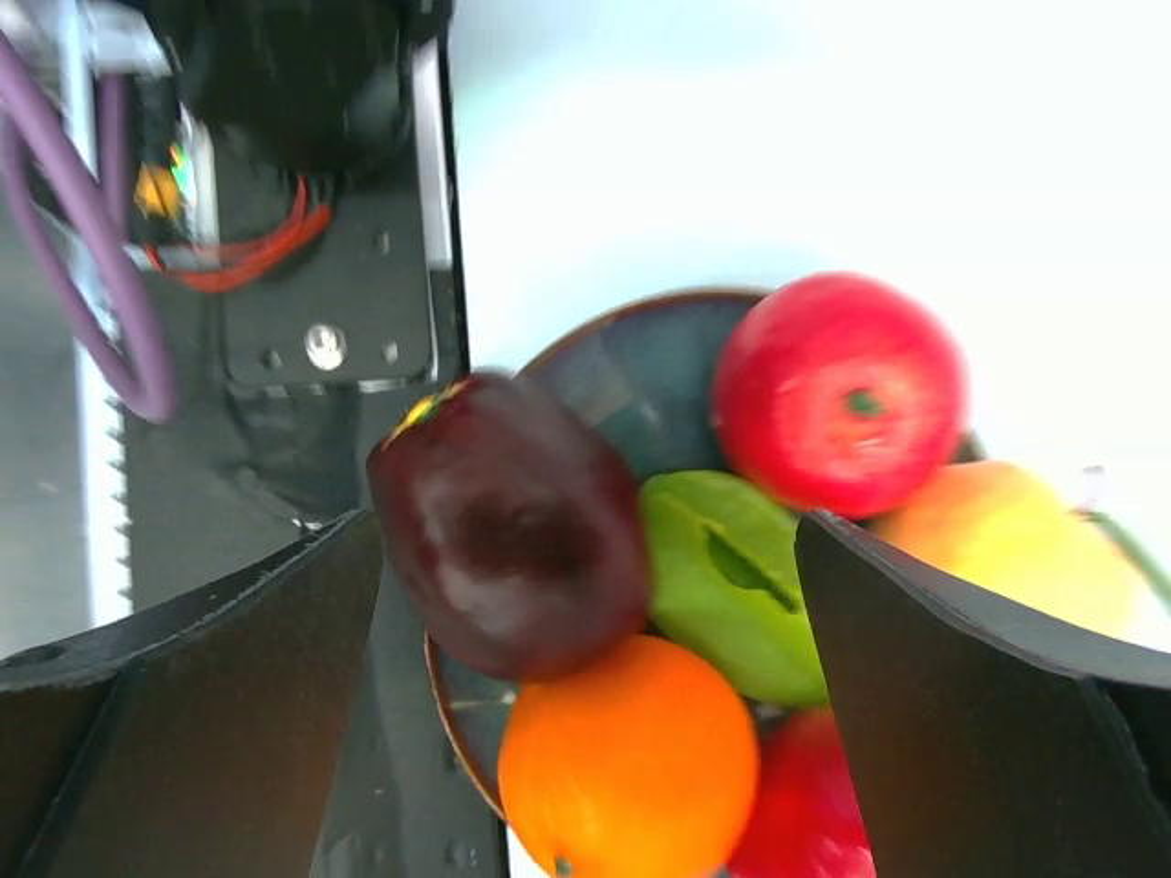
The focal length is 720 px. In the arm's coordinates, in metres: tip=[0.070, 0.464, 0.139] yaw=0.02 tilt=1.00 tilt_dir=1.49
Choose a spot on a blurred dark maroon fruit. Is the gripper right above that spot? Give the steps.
Blurred dark maroon fruit: at (513, 522)
Going straight down, the gripper lands at: (570, 524)
Gap right in the image ≈ -0.015 m
Gap up in the image ≈ 0.001 m
Image right, in the arm's axes = (cos(yaw), sin(yaw)) = (cos(0.02), sin(0.02)) = (1.000, 0.020)
Image up, in the arm's axes = (-sin(yaw), cos(yaw)) = (-0.020, 1.000)
Move = gap right × image right + gap up × image up = -0.015 × (1.000, 0.020) + 0.001 × (-0.020, 1.000) = (-0.015, 0.001) m
Goal = tip + move = (0.070, 0.464) + (-0.015, 0.001) = (0.055, 0.465) m
Distance to move = √((-0.015)² + 0.001²) = 0.015 m
Lined up (within 0.02 m)? 0.015 < 0.02, so yes
